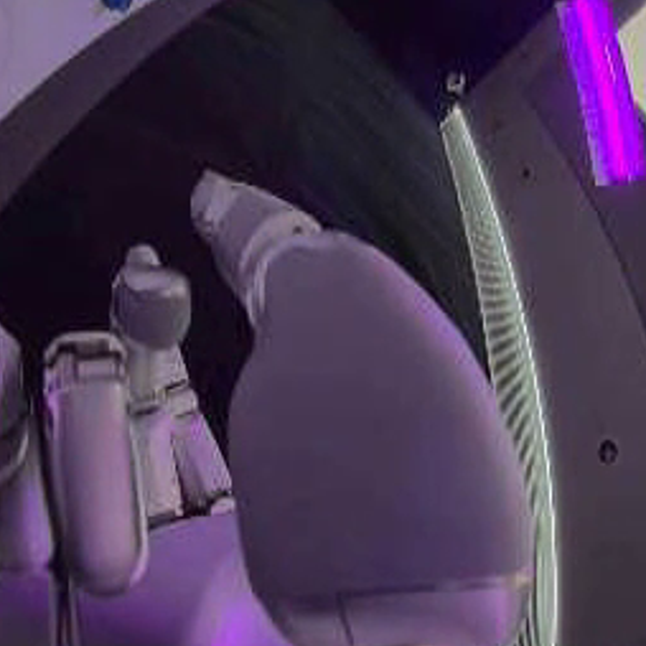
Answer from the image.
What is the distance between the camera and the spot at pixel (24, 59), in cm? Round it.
Around 13 centimeters.
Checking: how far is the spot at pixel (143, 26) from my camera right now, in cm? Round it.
Roughly 31 centimeters from the viewpoint.
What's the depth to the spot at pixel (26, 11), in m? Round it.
Estimated at 0.11 meters.
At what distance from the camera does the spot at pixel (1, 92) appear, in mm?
Somewhere near 128 millimeters.
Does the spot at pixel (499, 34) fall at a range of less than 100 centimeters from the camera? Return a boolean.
false
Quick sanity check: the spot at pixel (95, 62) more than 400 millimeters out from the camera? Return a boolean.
false
